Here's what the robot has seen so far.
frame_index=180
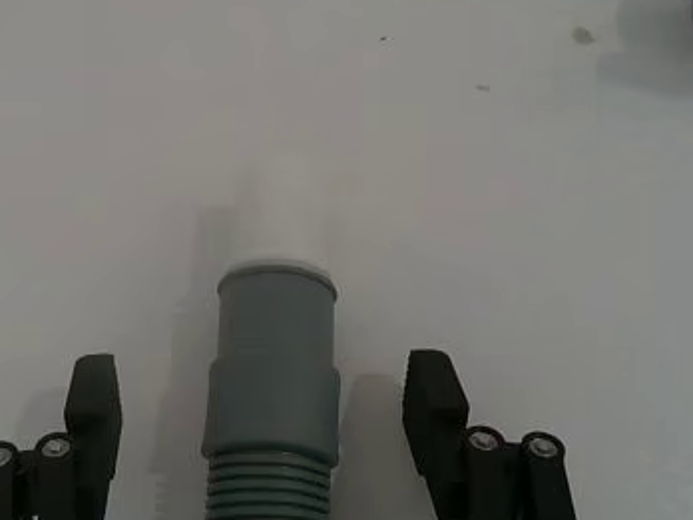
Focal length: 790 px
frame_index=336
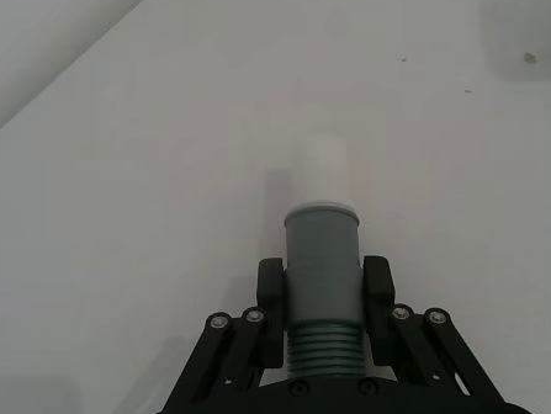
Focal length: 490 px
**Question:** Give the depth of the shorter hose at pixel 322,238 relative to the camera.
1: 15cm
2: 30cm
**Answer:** 1

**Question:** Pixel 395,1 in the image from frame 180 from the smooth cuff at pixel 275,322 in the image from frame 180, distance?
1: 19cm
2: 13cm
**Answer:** 2

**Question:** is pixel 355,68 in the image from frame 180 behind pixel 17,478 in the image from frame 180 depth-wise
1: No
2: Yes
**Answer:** 2

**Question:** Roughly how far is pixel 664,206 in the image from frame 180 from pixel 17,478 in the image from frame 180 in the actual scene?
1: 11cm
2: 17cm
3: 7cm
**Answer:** 2

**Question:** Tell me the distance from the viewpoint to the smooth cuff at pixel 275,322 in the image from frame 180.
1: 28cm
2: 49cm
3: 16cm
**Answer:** 3

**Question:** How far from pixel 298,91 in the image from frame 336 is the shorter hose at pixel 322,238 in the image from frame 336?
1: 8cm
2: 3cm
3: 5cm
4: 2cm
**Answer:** 3

